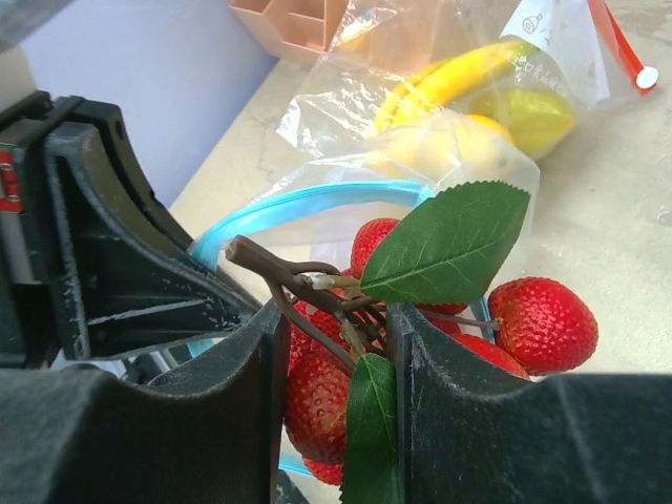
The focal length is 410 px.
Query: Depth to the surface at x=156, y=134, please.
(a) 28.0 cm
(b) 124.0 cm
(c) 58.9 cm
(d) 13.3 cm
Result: (c) 58.9 cm
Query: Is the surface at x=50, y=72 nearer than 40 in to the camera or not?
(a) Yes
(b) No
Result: (a) Yes
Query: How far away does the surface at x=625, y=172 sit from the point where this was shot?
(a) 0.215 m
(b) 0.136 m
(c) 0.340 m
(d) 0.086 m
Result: (c) 0.340 m
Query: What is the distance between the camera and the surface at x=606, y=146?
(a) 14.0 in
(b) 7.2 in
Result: (a) 14.0 in
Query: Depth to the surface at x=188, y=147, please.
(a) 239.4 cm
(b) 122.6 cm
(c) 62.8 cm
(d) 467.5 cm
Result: (c) 62.8 cm
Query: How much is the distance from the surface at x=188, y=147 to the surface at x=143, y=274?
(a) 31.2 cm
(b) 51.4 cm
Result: (b) 51.4 cm
